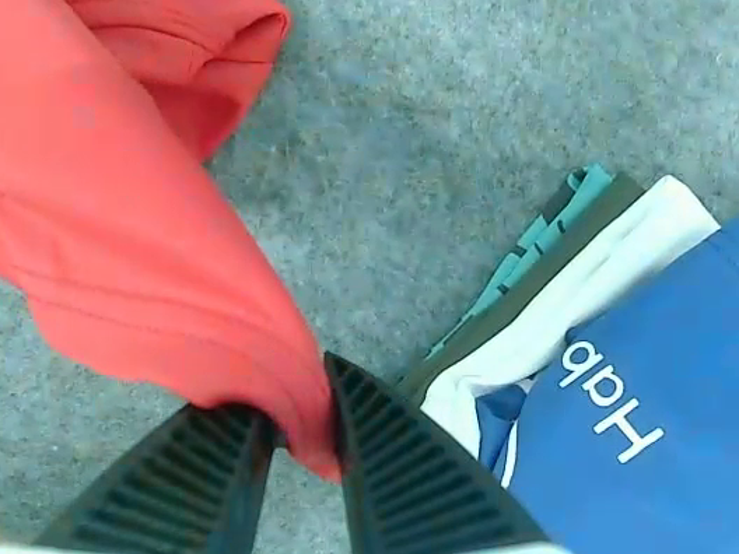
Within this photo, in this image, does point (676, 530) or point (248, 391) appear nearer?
point (248, 391)

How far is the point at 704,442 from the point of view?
23.9cm

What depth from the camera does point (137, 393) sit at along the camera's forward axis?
267 millimetres

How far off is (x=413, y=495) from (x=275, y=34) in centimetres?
18.3

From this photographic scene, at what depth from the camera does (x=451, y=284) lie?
29.1 cm

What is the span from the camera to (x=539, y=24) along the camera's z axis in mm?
275

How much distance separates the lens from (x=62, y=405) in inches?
10.27

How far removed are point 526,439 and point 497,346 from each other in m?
0.039

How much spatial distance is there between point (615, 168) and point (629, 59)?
49mm

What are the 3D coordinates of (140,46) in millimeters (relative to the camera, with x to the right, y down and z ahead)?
(-78, -79, 214)

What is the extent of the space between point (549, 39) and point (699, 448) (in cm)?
17.7

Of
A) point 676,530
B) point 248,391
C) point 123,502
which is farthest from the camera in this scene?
point 676,530

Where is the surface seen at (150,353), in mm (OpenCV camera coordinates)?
(-41, 14, 118)

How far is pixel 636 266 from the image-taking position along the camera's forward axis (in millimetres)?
259

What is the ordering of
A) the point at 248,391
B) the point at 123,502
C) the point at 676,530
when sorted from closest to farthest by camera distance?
the point at 123,502
the point at 248,391
the point at 676,530

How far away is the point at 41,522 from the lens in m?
0.268

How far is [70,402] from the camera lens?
10.29 inches

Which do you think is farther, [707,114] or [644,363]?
[707,114]

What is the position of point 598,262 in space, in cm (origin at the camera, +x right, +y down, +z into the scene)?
(9.5, -0.6, 26.5)

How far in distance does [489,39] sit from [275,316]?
0.198 metres

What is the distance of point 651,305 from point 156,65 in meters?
0.202

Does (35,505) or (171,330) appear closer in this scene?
(171,330)

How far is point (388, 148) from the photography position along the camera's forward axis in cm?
27.0
